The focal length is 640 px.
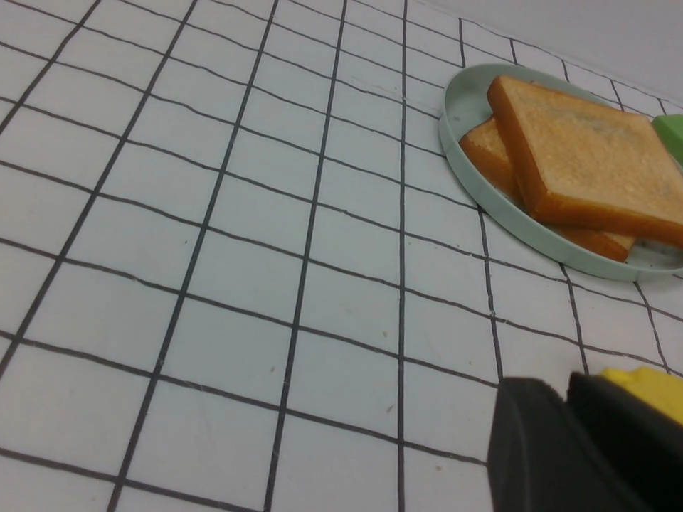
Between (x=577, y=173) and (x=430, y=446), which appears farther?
(x=577, y=173)

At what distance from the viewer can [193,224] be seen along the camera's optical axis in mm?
265

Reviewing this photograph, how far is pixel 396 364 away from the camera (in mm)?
258

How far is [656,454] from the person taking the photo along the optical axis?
0.091 m

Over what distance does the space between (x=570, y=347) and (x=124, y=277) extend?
0.203m

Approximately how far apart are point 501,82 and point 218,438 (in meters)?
0.280

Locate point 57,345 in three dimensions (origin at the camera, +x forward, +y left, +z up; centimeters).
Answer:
(20.6, 9.3, -2.9)

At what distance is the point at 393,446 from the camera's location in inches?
9.14

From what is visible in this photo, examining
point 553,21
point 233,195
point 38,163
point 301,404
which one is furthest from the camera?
point 553,21

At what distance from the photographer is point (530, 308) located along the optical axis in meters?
0.314

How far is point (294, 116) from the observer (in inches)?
13.61

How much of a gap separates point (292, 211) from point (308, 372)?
86 mm

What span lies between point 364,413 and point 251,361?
0.046 metres

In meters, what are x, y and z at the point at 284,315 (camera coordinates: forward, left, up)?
(0.252, 0.023, -0.023)

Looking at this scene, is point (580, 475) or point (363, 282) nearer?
point (580, 475)

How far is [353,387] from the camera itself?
0.793ft

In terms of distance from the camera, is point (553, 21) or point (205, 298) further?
point (553, 21)

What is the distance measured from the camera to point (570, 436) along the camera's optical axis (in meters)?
0.092

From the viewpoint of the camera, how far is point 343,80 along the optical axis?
393 mm

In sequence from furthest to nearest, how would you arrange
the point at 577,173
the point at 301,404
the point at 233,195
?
1. the point at 577,173
2. the point at 233,195
3. the point at 301,404

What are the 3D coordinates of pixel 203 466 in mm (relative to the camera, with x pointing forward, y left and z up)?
(199, 43, -66)

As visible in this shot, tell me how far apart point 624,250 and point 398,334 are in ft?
0.506

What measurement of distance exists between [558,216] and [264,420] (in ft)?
0.655
